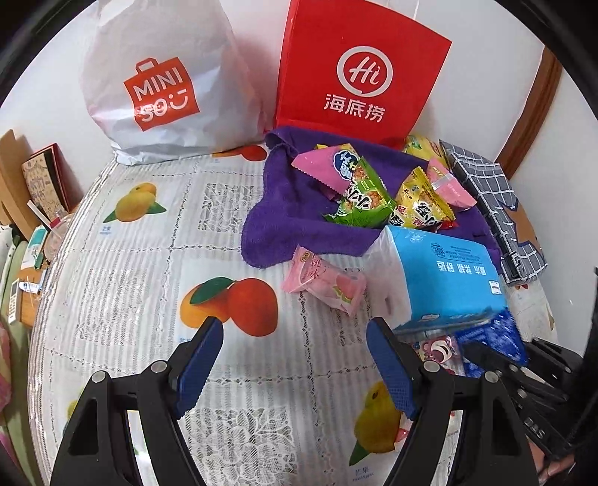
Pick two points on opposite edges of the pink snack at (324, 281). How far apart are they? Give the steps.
True size ≈ 6.6 cm
Opposite edges: (290, 268), (363, 296)
Size in pixels = √((363 - 290)² + (296 - 268)²) = 78 px
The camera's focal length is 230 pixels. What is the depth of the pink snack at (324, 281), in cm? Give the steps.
Depth = focal length · true size / size in pixels = 230 · 6.6 / 78 = 19.5 cm
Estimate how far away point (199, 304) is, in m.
0.176
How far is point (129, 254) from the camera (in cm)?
18.8
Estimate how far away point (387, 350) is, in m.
0.086
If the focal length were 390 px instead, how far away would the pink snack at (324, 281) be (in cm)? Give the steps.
Depth = focal length · true size / size in pixels = 390 · 6.6 / 78 = 33.0 cm
